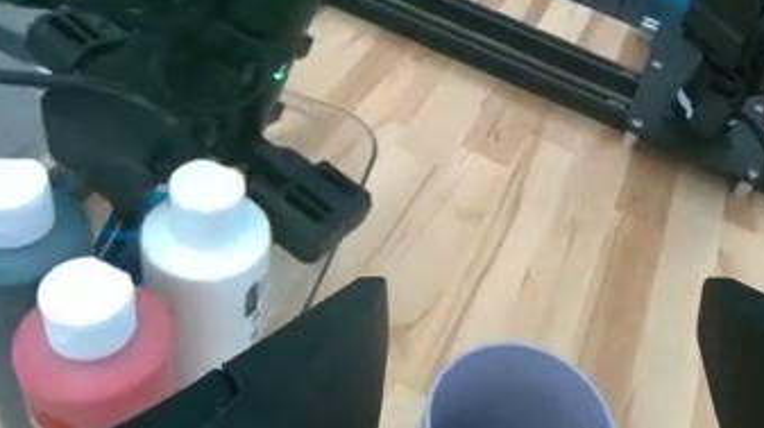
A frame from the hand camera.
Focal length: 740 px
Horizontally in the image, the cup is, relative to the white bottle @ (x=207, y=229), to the right.
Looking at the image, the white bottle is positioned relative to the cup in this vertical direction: up.
